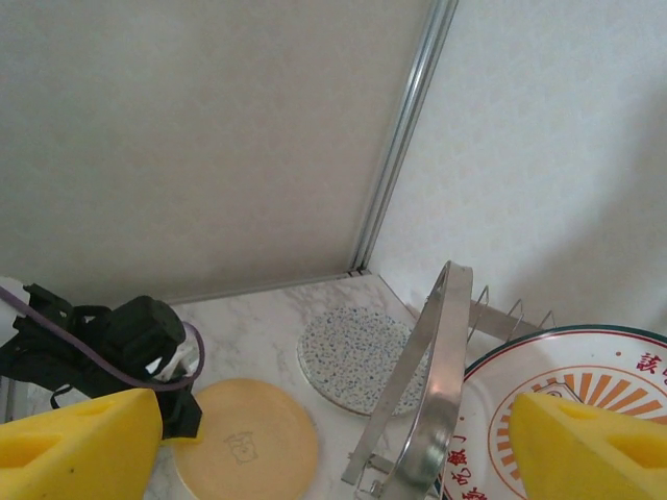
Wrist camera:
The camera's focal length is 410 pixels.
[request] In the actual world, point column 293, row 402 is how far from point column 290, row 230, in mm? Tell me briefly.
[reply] Somewhere around 391 mm.
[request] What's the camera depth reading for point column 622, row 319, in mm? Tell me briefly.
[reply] The depth is 534 mm.
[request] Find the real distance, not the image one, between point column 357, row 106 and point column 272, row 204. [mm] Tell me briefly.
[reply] The distance is about 257 mm.
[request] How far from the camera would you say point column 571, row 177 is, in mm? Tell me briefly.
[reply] Its depth is about 573 mm.
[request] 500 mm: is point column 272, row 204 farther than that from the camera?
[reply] Yep.
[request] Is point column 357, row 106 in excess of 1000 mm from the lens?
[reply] Nope.
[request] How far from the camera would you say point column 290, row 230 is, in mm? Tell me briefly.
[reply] About 907 mm from the camera.
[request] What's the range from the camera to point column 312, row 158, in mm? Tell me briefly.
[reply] The depth is 818 mm.
